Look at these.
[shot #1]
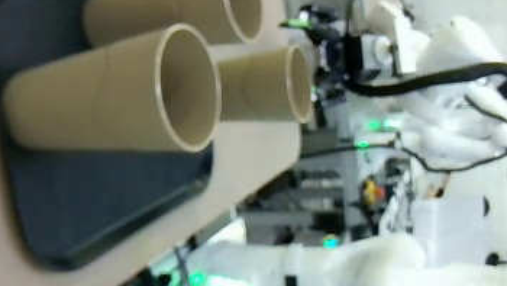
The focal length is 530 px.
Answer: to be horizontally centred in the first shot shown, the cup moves right.
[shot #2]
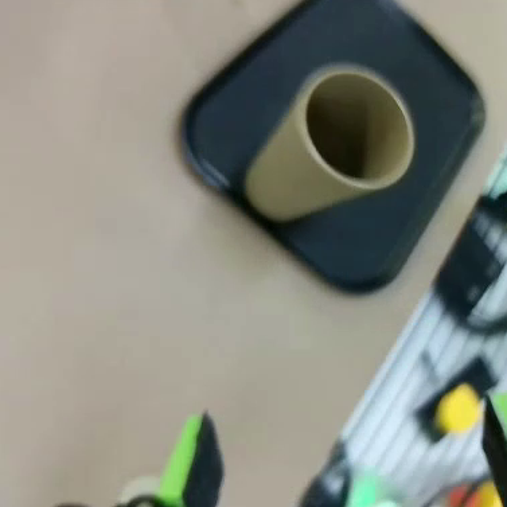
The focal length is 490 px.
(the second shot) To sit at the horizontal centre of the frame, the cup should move left.
